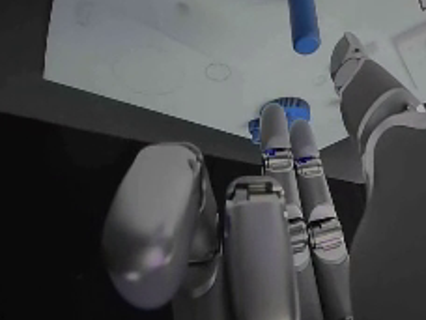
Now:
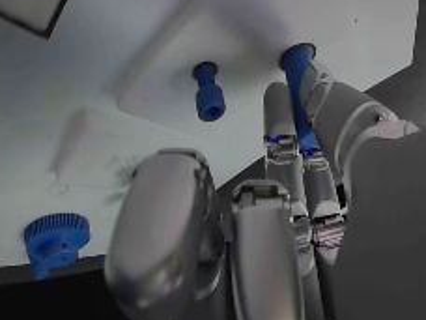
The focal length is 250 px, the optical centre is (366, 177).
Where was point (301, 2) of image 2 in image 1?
out of view
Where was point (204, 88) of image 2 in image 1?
out of view
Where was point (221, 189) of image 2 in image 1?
hidden
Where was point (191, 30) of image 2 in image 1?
out of view
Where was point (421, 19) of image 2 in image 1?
out of view
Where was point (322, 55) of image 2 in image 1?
out of view
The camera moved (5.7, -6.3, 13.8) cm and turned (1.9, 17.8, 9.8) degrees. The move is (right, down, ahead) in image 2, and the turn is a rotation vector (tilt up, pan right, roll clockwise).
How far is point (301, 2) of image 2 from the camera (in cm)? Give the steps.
Match in image 1: out of view, so can't triangulate
Estimated depth ≈ 10.6 cm
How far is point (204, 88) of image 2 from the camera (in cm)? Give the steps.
Match in image 1: out of view, so can't triangulate
Estimated depth ≈ 9.5 cm
